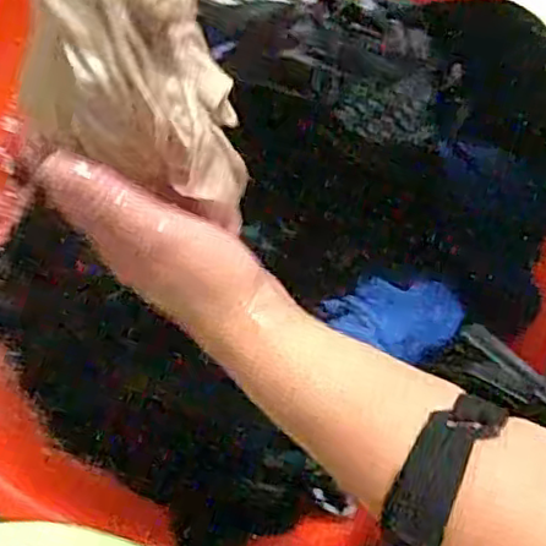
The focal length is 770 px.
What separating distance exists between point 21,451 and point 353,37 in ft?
1.222

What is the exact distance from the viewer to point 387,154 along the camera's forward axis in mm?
531

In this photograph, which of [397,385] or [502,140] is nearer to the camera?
[397,385]

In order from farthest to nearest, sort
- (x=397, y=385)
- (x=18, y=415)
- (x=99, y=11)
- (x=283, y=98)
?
(x=18, y=415)
(x=283, y=98)
(x=397, y=385)
(x=99, y=11)

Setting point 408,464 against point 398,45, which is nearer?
point 408,464

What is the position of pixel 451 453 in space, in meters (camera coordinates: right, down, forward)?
(0.070, 0.070, 0.300)

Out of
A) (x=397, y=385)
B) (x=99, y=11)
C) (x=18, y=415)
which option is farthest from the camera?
(x=18, y=415)

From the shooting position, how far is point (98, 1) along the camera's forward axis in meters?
0.293

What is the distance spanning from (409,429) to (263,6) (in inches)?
15.94

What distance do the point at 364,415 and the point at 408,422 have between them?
1.8 centimetres

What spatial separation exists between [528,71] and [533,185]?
0.089 m

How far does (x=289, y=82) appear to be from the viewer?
51.7 cm

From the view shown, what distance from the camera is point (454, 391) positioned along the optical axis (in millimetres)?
330

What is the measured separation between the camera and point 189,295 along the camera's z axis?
0.343 metres

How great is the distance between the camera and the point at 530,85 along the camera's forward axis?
546 mm

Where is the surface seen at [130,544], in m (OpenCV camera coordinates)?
(-0.089, 0.171, 0.498)

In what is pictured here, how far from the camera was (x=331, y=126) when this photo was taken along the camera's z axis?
52.5 cm

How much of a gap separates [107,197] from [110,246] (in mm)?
26

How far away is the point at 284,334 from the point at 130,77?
0.127 m

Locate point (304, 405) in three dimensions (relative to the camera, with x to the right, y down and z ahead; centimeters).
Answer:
(1.3, 5.5, 32.5)

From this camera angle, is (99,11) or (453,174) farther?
(453,174)

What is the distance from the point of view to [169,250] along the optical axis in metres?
0.335

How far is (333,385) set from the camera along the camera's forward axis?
324 millimetres
